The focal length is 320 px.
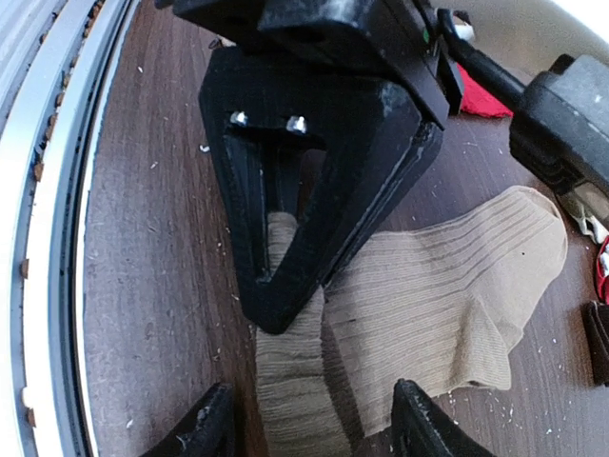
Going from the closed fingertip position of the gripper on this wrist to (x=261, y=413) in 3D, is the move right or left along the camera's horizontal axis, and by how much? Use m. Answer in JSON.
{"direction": "left", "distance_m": 0.018}

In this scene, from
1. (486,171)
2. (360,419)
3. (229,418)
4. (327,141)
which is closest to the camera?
(327,141)

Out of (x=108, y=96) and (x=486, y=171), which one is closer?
(x=108, y=96)

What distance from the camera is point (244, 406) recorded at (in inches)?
4.04

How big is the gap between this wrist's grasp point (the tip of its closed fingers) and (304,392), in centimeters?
0.6

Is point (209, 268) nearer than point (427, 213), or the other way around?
point (209, 268)

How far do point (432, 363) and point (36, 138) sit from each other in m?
0.211

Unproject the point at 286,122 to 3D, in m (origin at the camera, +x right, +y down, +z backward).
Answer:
(-0.005, -0.024, -0.073)

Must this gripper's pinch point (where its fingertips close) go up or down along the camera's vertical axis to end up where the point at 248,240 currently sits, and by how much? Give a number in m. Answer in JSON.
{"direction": "up", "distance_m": 0.051}

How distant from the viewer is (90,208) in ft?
0.357

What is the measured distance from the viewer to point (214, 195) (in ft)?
0.429

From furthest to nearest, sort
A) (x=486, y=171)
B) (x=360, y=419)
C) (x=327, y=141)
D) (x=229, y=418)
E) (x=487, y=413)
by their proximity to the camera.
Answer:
(x=486, y=171) → (x=487, y=413) → (x=360, y=419) → (x=229, y=418) → (x=327, y=141)

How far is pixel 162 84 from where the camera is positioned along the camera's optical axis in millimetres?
143

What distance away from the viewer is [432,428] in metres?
0.063

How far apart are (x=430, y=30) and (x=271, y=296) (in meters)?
0.087

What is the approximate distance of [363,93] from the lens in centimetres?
6.1

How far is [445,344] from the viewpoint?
0.137 metres

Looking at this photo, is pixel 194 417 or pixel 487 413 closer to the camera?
pixel 194 417

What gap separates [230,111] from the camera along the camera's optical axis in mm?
84

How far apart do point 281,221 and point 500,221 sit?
15.6cm

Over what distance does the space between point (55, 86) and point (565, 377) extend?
377 mm

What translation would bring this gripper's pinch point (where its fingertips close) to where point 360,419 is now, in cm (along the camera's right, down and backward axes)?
(1.9, 2.2, -2.0)

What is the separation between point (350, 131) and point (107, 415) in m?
0.117

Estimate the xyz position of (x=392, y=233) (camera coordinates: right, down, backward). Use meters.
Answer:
(0.041, 0.004, -0.155)

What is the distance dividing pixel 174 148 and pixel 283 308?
8.8 cm

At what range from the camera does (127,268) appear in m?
0.107

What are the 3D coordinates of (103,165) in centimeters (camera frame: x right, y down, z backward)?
(-8.7, -2.6, -11.7)
